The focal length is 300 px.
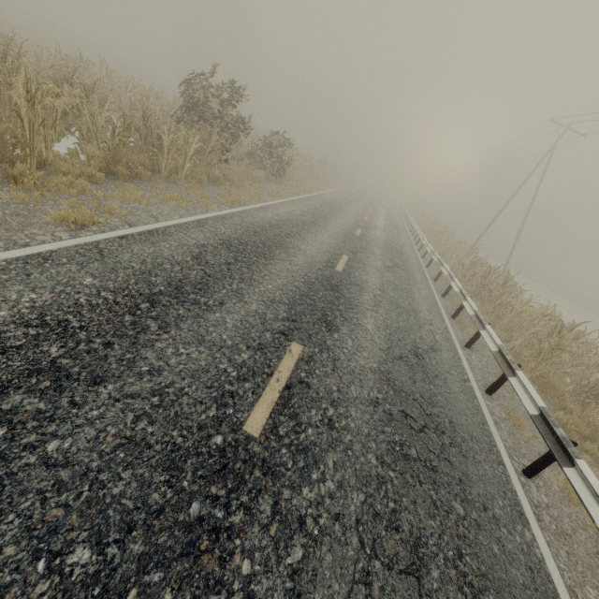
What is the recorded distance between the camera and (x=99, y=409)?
8.23 ft

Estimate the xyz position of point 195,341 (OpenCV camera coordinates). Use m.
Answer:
(-1.27, 0.51, 3.64)

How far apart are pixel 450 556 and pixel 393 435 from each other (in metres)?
1.22

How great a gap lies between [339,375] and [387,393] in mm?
833

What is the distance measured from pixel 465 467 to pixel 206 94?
14.7 metres

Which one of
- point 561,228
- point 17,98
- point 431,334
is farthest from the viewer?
point 561,228

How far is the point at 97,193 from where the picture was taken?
254 inches

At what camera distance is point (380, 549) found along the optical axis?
2553 millimetres

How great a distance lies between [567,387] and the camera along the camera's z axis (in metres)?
8.31

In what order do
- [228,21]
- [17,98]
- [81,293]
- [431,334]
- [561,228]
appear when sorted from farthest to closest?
[561,228] → [228,21] → [431,334] → [17,98] → [81,293]

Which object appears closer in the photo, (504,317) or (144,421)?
(144,421)

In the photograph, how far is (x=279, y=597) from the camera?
2.00 metres

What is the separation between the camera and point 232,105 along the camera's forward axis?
12336mm

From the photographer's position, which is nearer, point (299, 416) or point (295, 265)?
point (299, 416)

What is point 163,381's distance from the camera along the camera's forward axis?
299cm

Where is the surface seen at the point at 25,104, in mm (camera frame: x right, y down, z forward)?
(-5145, -3668, 5629)

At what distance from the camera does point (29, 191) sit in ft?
17.5

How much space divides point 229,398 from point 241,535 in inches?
48.1

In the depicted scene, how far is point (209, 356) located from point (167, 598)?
2.09 metres

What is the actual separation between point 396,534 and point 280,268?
16.4 feet

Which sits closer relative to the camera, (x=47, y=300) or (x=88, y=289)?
(x=47, y=300)

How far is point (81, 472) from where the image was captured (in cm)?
210

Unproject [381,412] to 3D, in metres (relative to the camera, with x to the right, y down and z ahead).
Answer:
(1.11, 1.52, 4.05)
